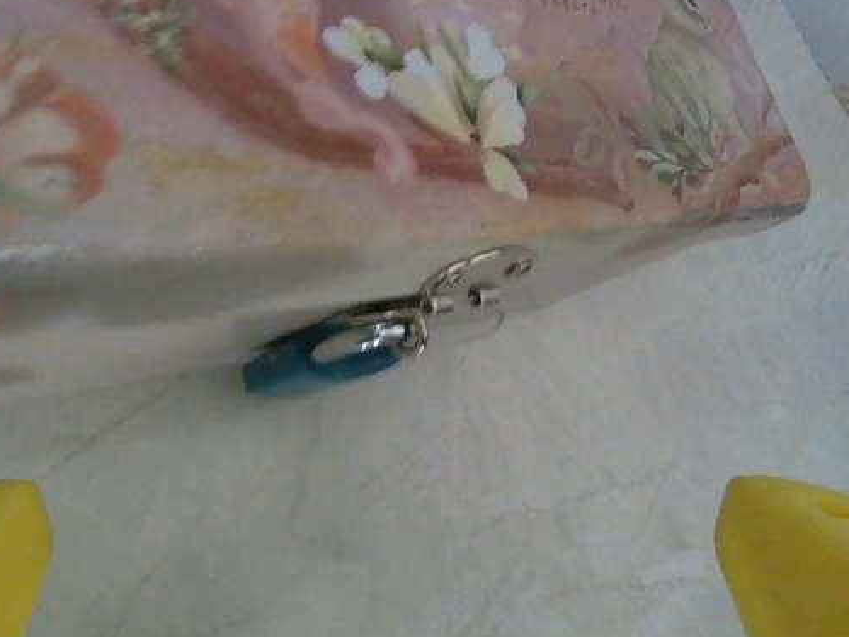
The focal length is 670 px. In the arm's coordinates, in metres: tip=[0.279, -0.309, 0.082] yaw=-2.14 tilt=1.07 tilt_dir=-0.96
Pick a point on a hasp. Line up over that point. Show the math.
Hasp: at (480, 275)
Going straight down, the gripper lands at: (210, 551)
Gap right in the picture ≈ 0.013 m
Gap up in the picture ≈ 0.037 m
Picture right, in the arm's axes = (cos(yaw), sin(yaw)) = (cos(-2.14), sin(-2.14)) = (-0.539, -0.842)
Picture up, in the arm's axes = (-sin(yaw), cos(yaw)) = (0.842, -0.539)
Move = gap right * picture right + gap up * picture up = 0.013 * (-0.539, -0.842) + 0.037 * (0.842, -0.539) = (0.024, -0.031) m
Goal = tip + move = (0.279, -0.309) + (0.024, -0.031) = (0.303, -0.340) m
Distance to move = sqrt(0.024^2 + (-0.031)^2) = 0.039 m
Lined up to begin with (within 0.02 m)? 0.039 >= 0.02, so no
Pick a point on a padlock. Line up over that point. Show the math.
Padlock: at (327, 358)
Going straight down, the gripper lands at: (210, 551)
Gap right in the picture ≈ -0.001 m
Gap up in the picture ≈ 0.028 m
Picture right, in the arm's axes = (cos(yaw), sin(yaw)) = (cos(-2.14), sin(-2.14)) = (-0.539, -0.842)
Picture up, in the arm's axes = (-sin(yaw), cos(yaw)) = (0.842, -0.539)
Move = gap right * picture right + gap up * picture up = -0.001 * (-0.539, -0.842) + 0.028 * (0.842, -0.539) = (0.024, -0.014) m
Goal = tip + move = (0.279, -0.309) + (0.024, -0.014) = (0.303, -0.323) m
Distance to move = sqrt(0.024^2 + (-0.014)^2) = 0.028 m
Lined up to begin with (within 0.02 m)? 0.028 >= 0.02, so no
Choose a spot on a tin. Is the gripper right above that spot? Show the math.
Tin: at (353, 57)
Going straight down, the gripper lands at: (210, 551)
Gap right in the picture ≈ -0.021 m, ignoring height (the point only appears right of the landing spot because of the viewpoint)
Gap up in the picture ≈ 0.054 m
Picture right, in the arm's axes = (cos(yaw), sin(yaw)) = (cos(-2.14), sin(-2.14)) = (-0.539, -0.842)
Picture up, in the arm's axes = (-sin(yaw), cos(yaw)) = (0.842, -0.539)
Move = gap right * picture right + gap up * picture up = -0.021 * (-0.539, -0.842) + 0.054 * (0.842, -0.539) = (0.057, -0.011) m
Goal = tip + move = (0.279, -0.309) + (0.057, -0.011) = (0.336, -0.320) m
Distance to move = sqrt(0.057^2 + (-0.011)^2) = 0.058 m
Lined up (within 0.02 m)? 0.058 >= 0.02, so no
